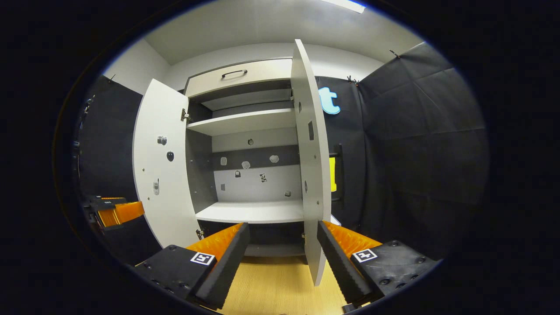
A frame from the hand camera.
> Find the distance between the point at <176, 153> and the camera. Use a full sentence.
The camera sees the point at <176, 153> at a depth of 430 mm.
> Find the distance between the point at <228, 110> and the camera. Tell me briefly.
The point at <228, 110> is at a depth of 756 mm.
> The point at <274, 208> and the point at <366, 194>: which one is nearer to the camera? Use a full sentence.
Comparing the point at <274, 208> and the point at <366, 194>, the smaller distance from the camera belongs to the point at <274, 208>.
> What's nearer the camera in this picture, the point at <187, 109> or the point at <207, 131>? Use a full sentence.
Looking at the point at <187, 109> and the point at <207, 131>, the camera sits closer to the point at <187, 109>.
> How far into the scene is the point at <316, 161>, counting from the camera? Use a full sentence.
The distance between the lens and the point at <316, 161> is 239 mm.
